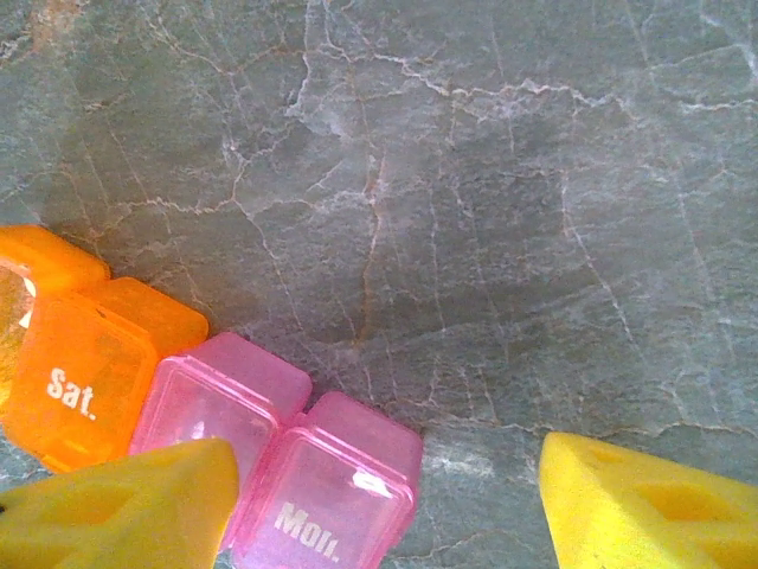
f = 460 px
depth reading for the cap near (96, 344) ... 9.3 centimetres
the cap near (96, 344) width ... 2.9 centimetres
